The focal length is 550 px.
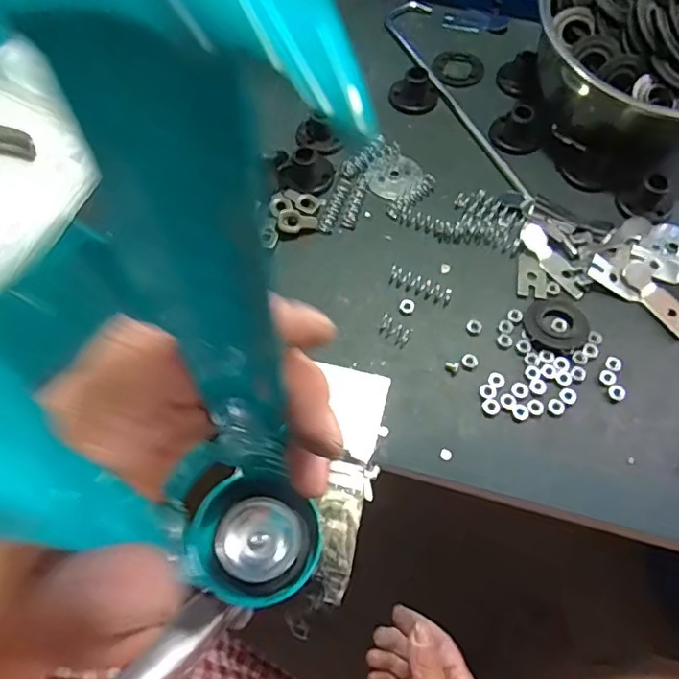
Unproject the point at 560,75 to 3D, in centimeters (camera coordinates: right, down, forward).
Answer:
(18.2, -21.7, 45.4)

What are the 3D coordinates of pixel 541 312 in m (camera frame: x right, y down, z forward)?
(0.144, -0.019, 0.393)

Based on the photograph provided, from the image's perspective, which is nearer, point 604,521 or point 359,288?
point 604,521

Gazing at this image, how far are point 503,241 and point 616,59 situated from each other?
0.163 metres

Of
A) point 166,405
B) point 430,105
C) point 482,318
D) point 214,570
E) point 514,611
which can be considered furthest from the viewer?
point 514,611

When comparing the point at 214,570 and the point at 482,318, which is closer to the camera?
the point at 214,570

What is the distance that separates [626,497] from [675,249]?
200 mm

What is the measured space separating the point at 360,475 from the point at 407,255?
182 mm

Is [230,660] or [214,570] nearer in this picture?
[214,570]

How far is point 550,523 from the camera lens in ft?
2.791

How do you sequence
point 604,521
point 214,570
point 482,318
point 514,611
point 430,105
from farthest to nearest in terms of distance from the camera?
point 514,611 > point 430,105 > point 482,318 > point 604,521 > point 214,570

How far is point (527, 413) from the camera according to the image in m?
0.359

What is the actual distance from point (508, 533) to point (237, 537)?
2.362 ft

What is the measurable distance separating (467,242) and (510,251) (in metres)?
0.033

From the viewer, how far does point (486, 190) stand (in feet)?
1.458

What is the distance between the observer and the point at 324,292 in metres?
0.405

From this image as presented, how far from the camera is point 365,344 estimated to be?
38.7 cm

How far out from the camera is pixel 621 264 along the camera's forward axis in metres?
0.410

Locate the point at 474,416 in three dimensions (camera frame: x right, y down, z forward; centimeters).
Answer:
(8.8, 5.0, 36.0)

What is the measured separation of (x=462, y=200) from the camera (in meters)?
0.440

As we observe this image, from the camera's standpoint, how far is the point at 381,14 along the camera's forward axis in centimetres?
55.5

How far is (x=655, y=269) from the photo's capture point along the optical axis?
409 millimetres

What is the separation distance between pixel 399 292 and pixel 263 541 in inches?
8.57
